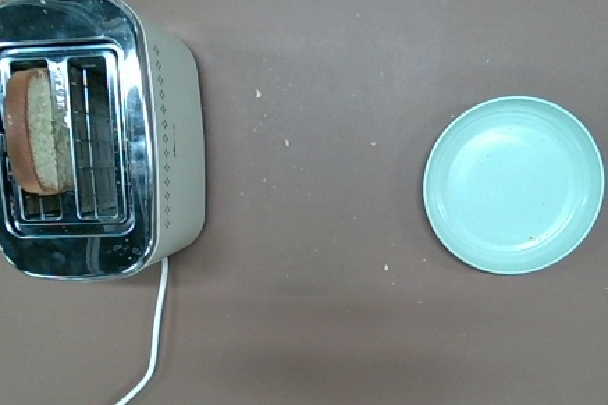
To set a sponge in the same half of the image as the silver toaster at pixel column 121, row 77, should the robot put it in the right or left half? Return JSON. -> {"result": "left"}
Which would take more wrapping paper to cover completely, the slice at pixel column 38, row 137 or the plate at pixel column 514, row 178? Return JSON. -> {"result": "the plate"}
